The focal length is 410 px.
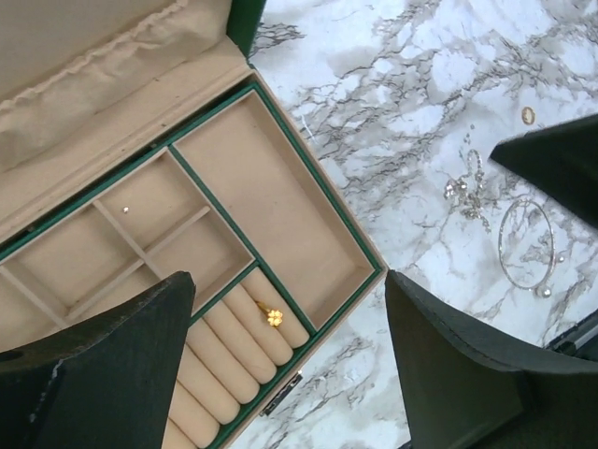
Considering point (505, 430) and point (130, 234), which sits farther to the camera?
point (130, 234)

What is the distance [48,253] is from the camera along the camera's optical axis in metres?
0.206

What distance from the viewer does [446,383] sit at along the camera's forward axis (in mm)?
86

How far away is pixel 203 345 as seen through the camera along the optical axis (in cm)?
23.4

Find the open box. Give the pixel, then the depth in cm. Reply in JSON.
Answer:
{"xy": [322, 177], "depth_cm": 27.0}

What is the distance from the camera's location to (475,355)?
7.3cm

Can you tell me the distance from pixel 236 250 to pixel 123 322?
6.10 inches

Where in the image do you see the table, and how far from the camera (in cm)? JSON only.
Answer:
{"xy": [430, 83], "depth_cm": 39.6}

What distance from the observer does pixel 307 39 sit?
0.334 metres

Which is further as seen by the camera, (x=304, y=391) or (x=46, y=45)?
(x=304, y=391)

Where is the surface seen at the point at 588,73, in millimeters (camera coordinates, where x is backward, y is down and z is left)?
(-529, -202, -387)

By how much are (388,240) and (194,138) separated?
0.202 m

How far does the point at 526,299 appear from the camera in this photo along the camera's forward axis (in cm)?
46.1

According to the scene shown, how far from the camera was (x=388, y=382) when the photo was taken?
0.366 meters

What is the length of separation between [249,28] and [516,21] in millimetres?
386

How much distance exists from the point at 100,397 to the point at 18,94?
131 mm

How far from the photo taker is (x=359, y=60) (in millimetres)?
357

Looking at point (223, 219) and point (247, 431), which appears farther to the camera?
point (247, 431)

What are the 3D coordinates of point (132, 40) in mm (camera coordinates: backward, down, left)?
(-175, -79, 72)
